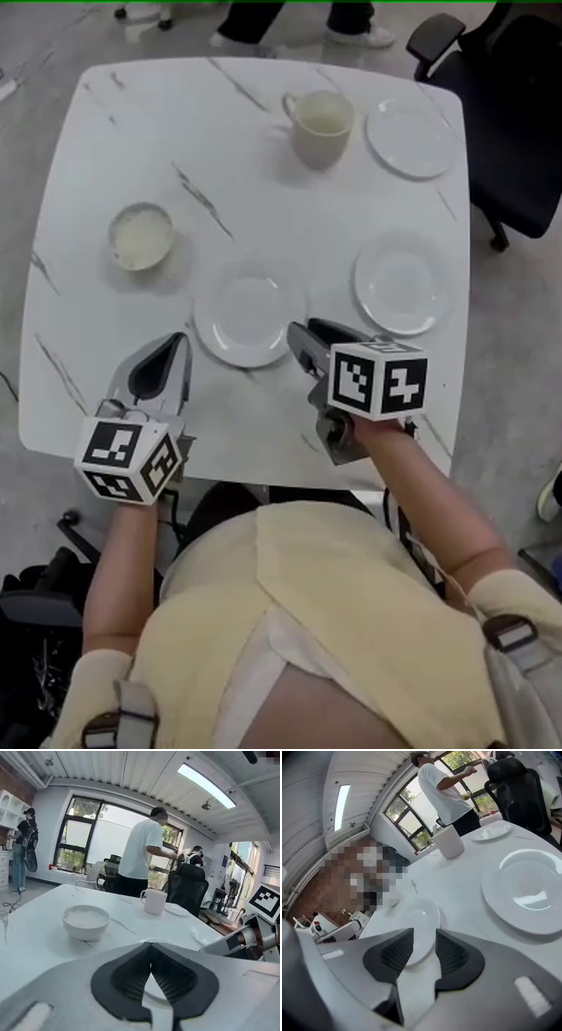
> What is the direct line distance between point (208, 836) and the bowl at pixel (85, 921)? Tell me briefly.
Somewhere around 4.10 m.
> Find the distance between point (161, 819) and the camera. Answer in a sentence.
Its depth is about 1.10 m.
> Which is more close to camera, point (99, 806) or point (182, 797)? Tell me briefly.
Point (182, 797), I think.
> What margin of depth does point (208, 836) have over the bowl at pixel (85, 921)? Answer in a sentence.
It's 2.69 m deeper.
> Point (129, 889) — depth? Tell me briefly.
1.22 m or so.
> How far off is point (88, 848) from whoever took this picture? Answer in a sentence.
The depth is 2.65 m.
